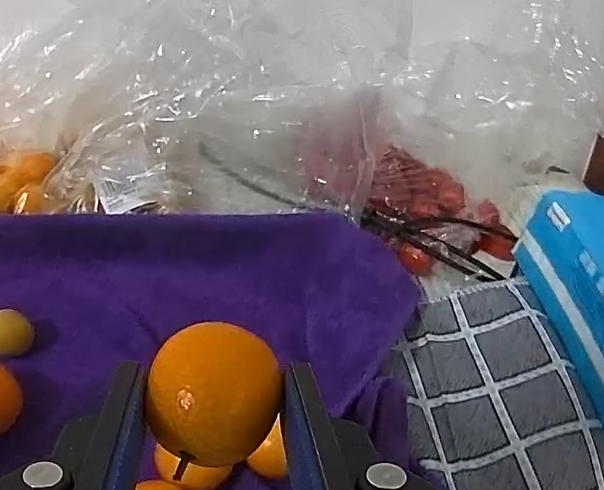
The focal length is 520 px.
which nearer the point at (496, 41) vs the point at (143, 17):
The point at (143, 17).
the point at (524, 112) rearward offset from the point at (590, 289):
12cm.
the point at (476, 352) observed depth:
28cm.
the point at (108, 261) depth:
31cm.
